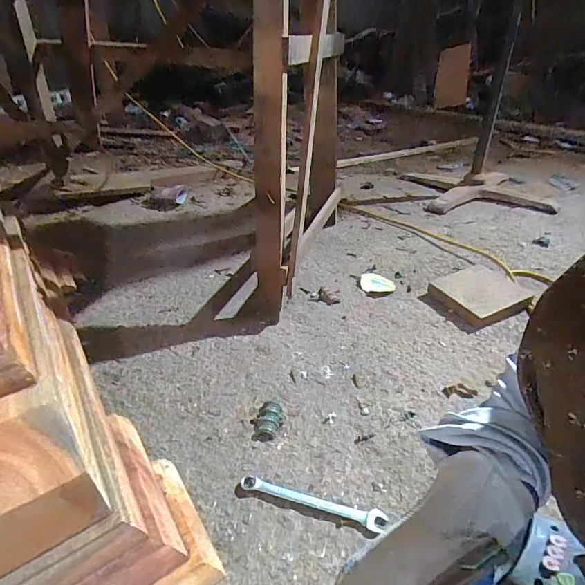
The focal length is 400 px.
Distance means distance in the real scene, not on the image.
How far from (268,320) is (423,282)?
380 mm

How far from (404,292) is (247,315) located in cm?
35.3

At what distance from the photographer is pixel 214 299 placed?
0.868m

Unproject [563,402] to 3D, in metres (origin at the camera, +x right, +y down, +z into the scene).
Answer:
(0.121, 0.049, 0.179)

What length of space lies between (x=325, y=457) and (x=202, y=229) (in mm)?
853

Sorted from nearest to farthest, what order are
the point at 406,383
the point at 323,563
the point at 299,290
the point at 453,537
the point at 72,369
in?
the point at 453,537, the point at 323,563, the point at 72,369, the point at 406,383, the point at 299,290

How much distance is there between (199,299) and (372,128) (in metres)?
1.983

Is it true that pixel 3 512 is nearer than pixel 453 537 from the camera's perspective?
No

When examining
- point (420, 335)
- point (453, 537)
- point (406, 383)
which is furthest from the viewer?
point (420, 335)

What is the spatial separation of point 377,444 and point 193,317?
427 mm

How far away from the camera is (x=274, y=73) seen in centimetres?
60.3

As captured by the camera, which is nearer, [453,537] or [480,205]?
[453,537]

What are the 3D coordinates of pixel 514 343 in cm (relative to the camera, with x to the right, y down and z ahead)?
(41.3, 9.5, 74.9)

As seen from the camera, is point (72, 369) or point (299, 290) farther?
point (299, 290)

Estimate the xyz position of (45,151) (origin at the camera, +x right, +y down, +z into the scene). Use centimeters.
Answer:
(-76.3, -43.7, 124.1)

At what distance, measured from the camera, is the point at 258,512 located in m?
0.475

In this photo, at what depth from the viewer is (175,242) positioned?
114.7 cm

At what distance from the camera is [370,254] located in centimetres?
104.0

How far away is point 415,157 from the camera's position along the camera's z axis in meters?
2.003

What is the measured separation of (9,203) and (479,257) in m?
1.438

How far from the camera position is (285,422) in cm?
58.5

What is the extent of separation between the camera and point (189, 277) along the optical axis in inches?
36.52

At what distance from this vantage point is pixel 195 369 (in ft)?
2.193
